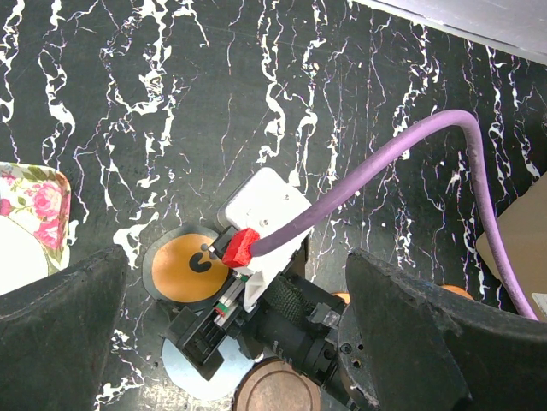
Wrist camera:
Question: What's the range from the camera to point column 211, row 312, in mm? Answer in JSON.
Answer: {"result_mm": 223}

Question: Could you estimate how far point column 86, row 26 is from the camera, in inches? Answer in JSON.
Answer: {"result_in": 14.2}

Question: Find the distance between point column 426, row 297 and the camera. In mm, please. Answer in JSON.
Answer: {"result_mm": 94}

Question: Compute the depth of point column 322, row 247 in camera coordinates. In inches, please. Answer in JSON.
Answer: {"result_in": 16.2}

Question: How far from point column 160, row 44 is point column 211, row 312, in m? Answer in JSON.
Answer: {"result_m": 0.300}

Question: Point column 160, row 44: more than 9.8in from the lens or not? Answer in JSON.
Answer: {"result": true}

